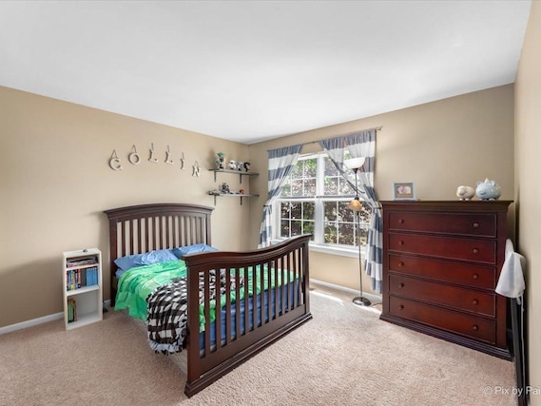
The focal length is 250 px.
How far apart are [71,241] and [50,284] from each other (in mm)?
490

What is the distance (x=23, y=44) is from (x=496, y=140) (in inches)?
163

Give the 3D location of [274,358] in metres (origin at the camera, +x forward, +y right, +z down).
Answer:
(2.06, 0.03, 1.31)

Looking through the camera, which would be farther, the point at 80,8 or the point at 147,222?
the point at 147,222

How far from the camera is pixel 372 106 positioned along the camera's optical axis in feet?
9.59

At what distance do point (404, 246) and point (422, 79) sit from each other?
1.63 meters

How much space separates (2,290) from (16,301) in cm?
17

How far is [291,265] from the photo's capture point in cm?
306

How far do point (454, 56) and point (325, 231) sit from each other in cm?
256

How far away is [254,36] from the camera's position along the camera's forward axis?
1.69 m

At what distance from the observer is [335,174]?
373 centimetres

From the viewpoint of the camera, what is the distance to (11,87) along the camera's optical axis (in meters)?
2.46

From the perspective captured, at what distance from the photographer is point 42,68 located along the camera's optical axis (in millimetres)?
2118

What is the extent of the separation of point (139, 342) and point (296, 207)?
283cm

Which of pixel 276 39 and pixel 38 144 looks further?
pixel 38 144

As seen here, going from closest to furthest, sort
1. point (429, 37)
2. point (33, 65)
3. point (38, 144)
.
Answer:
1. point (429, 37)
2. point (33, 65)
3. point (38, 144)

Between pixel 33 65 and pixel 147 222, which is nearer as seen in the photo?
pixel 33 65

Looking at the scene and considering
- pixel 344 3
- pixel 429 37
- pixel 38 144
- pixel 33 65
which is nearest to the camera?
pixel 344 3

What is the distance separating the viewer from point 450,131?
8.89ft

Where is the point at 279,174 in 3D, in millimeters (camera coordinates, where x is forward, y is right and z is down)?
(4220, 145, -491)

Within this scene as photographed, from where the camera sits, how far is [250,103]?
2.83 metres

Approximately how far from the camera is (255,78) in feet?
7.42

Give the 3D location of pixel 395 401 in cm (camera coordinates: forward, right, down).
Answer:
(163, 82, 131)
